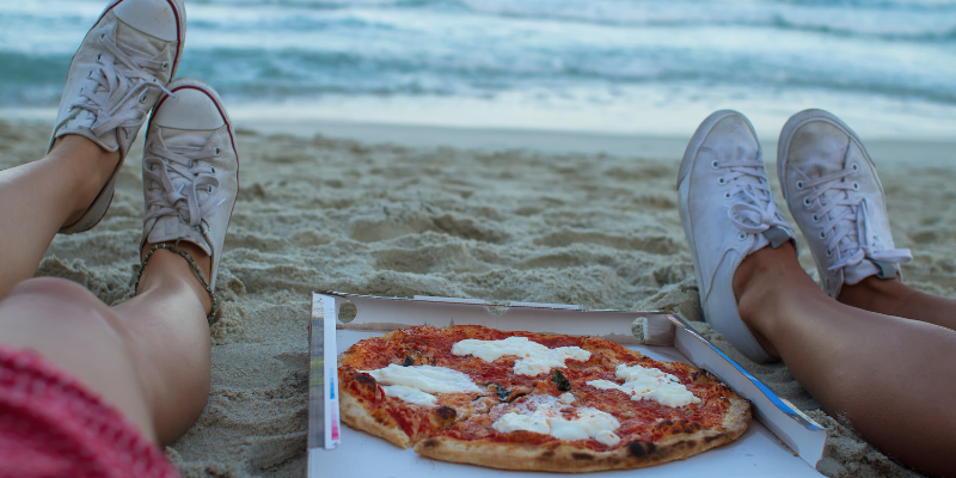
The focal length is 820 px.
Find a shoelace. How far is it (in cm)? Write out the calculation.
Location: (846, 221)
Opposite edges: (816, 178), (875, 261)
Span in the image = sqrt((875 - 816)^2 + (261 - 178)^2) = 102 px
Real span: about 10.6 cm
Depth = focal length * real span / span in the image = 820 * 10.6 / 102 = 85.2 cm
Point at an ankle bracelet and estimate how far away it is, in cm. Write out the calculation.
Location: (195, 269)
Opposite edges: (146, 251), (219, 311)
Span in the image = sqrt((219 - 146)^2 + (311 - 251)^2) = 94 px
Real span: about 8.4 cm
Depth = focal length * real span / span in the image = 820 * 8.4 / 94 = 73.3 cm
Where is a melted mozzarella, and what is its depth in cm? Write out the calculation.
Location: (524, 351)
Opposite edges: (452, 347), (589, 357)
Span in the image = sqrt((589 - 452)^2 + (357 - 347)^2) = 137 px
Real span: about 11.2 cm
Depth = focal length * real span / span in the image = 820 * 11.2 / 137 = 67.0 cm
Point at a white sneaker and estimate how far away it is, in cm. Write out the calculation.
Location: (728, 218)
Opposite edges: (723, 110), (737, 349)
Span in the image = sqrt((737 - 723)^2 + (349 - 110)^2) = 239 px
Real span: about 25.7 cm
Depth = focal length * real span / span in the image = 820 * 25.7 / 239 = 88.2 cm
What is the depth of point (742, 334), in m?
0.779
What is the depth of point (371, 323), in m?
0.708
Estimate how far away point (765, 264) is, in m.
0.790
